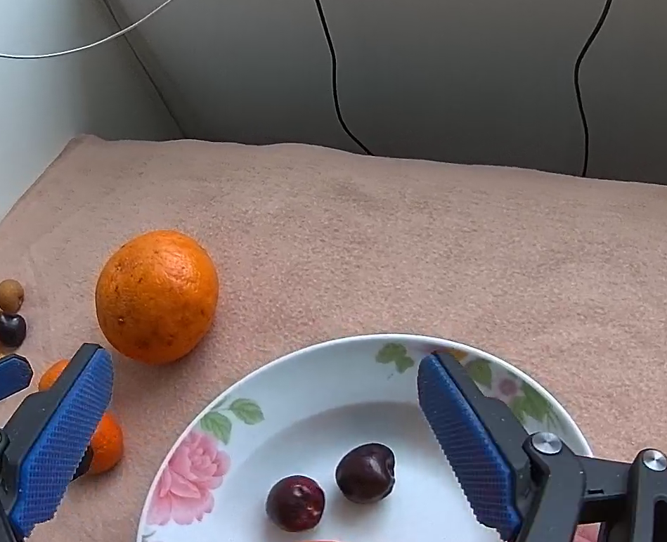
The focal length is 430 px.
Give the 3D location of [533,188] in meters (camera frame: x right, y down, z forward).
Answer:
(0.120, -0.046, 0.236)

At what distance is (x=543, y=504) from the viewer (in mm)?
61

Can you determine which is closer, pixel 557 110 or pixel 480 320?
pixel 480 320

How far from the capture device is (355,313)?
218 millimetres

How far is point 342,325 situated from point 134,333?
10.2 centimetres

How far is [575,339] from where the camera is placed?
18.2cm

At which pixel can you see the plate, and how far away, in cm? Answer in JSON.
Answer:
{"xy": [372, 410], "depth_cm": 17.3}

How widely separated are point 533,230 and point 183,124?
0.48 meters

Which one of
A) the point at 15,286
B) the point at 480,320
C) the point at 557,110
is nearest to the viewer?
the point at 480,320

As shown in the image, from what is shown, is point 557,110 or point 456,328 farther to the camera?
point 557,110

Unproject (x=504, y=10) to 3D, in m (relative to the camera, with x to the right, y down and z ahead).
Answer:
(0.140, -0.192, 0.270)

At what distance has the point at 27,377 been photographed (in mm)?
167

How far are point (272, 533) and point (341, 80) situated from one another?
37.0cm

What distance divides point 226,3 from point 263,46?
57 mm

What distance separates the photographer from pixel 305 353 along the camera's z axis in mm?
178

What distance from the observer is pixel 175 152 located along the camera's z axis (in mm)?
335

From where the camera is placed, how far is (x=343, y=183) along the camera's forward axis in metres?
0.27

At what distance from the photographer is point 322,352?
17.7 centimetres
